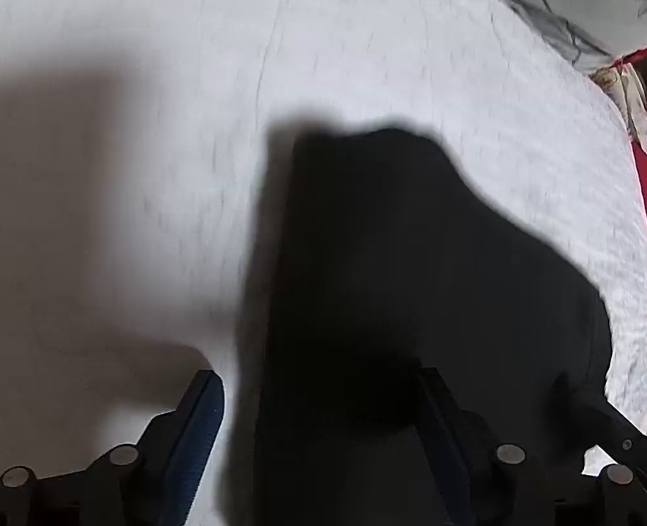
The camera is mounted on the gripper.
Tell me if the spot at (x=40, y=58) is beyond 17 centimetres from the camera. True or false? false
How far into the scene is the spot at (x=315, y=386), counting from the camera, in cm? 12.2
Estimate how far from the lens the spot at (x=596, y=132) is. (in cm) 35.2
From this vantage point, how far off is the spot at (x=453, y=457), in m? 0.081
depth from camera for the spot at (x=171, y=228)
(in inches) 4.8
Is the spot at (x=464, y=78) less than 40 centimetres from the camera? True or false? true
